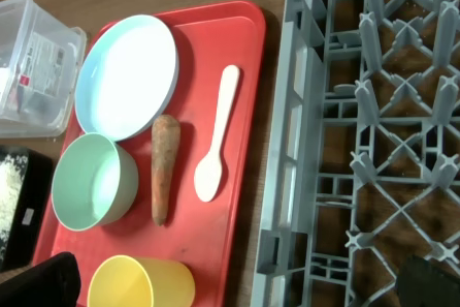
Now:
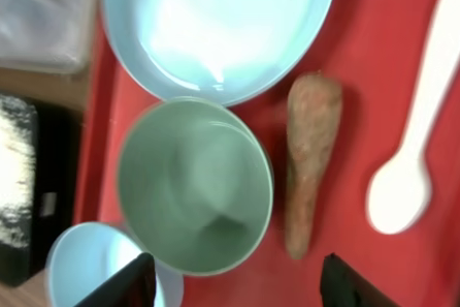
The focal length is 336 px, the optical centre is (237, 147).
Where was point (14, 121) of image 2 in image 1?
[19, 171]
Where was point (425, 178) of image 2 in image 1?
[221, 164]
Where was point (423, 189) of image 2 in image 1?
[220, 171]
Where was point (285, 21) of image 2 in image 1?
[160, 94]
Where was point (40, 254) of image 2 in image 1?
[15, 252]
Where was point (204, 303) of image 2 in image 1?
hidden
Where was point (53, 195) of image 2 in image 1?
[31, 211]
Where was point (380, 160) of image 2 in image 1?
[200, 159]
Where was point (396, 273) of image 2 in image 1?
[211, 225]
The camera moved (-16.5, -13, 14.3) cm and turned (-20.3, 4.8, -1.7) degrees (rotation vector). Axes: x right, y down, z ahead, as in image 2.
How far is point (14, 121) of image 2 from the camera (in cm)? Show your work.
Same point in image 1: (19, 171)
Lens distortion: small
With the camera's turn undone = (19, 171) rotated by (20.3, -4.8, 1.7) degrees = (-33, 39)
Parallax in y = 39 - 121 = -82 px
Pixels from centre = 39 - 147 = -108 px
Depth = (focal length * move down - pixels from centre * move ahead) / parallax = (336 * (-13) - (-108) * 14.3) / (-82) = (-4368 - (-1544.4)) / (-82) = -2823.6 / (-82) = 34.4 cm
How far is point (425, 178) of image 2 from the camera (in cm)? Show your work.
Same point in image 1: (221, 164)
Lens distortion: small
With the camera's turn undone = (221, 164) rotated by (20.3, -4.8, 1.7) degrees = (192, 40)
Parallax in x = 192 - 425 = -233 px
Pixels from centre = 192 - 237 = -45 px
Depth = (focal length * move right - pixels from centre * move ahead) / parallax = (336 * (-16.5) - (-45) * 14.3) / (-233) = (-5544 - (-643.5)) / (-233) = -4900.5 / (-233) = 21.0 cm
